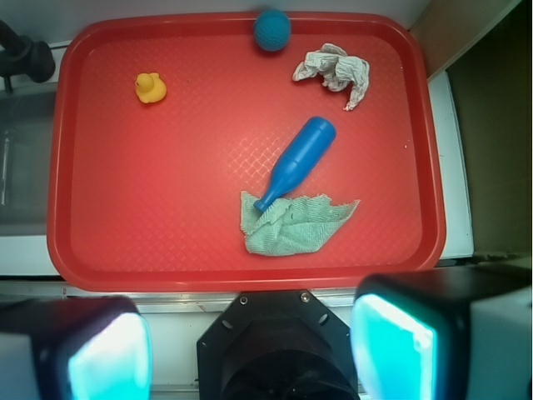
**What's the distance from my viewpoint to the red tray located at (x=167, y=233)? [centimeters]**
28.2 cm.

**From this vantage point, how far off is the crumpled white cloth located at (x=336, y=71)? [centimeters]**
About 26.6 cm.

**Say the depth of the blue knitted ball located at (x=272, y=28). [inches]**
About 10.8 in.

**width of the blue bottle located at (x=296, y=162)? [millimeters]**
Around 32 mm, I'd say.

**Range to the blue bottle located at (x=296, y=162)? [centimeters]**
It's about 26.0 cm away.

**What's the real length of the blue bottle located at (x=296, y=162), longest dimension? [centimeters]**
Roughly 10.9 cm at its longest.

